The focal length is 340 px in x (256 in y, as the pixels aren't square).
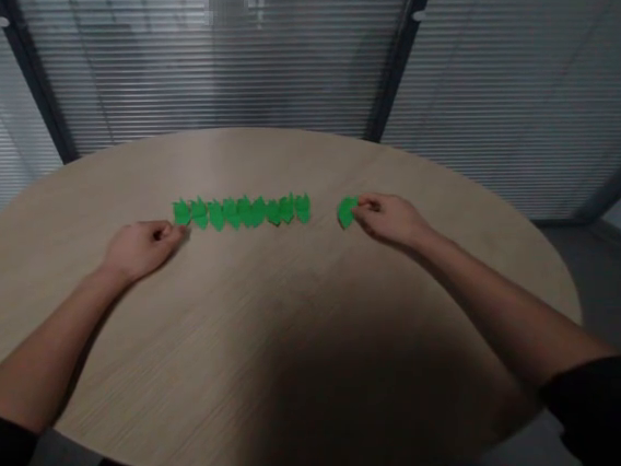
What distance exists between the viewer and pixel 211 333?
0.37 m

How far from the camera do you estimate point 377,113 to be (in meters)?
1.18

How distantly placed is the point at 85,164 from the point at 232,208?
0.37 metres

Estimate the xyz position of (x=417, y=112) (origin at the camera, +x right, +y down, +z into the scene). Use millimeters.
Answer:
(362, -551, 1206)

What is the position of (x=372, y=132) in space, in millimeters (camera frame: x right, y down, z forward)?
(218, -473, 1235)

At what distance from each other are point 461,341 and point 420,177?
42.5 centimetres

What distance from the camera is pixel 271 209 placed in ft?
1.81

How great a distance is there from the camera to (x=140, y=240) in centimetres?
39.6

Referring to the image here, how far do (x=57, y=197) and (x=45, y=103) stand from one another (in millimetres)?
681

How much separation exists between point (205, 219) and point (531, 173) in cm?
149.8

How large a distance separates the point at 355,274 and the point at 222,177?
13.21 inches

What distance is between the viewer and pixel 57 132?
94.6 cm

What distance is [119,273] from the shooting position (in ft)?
1.20

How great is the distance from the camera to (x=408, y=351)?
0.41m

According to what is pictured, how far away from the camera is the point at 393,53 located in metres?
0.99

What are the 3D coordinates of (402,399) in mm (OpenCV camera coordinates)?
(73, 190, 371)

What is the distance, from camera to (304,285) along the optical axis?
0.46 m
